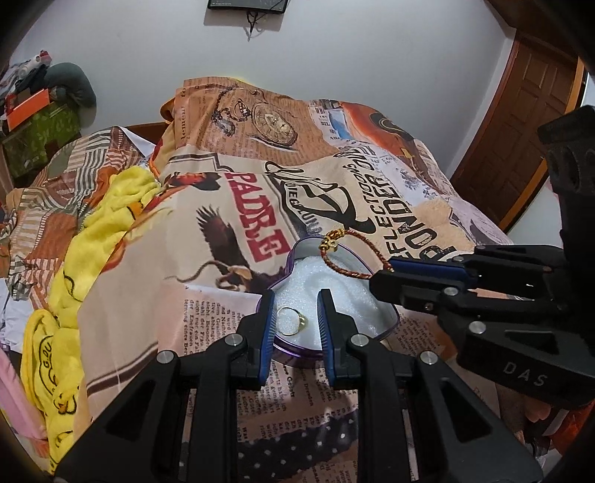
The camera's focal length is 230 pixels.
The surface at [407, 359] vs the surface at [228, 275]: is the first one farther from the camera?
no
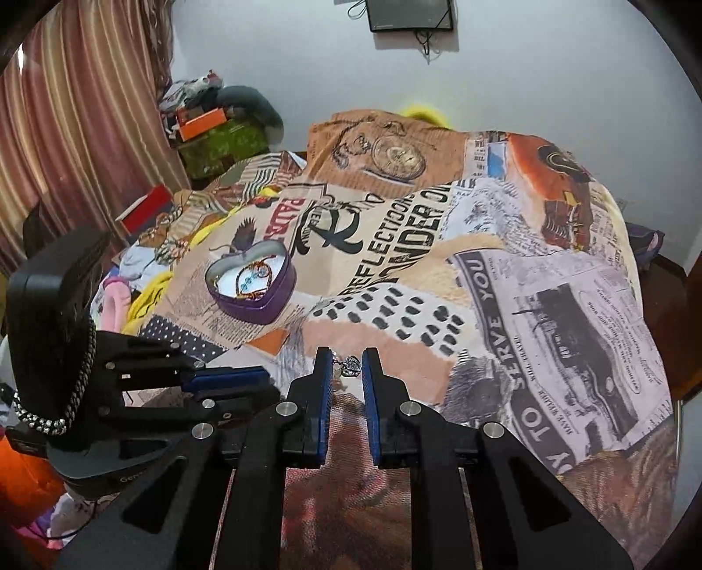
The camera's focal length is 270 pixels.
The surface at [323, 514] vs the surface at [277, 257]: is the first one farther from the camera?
no
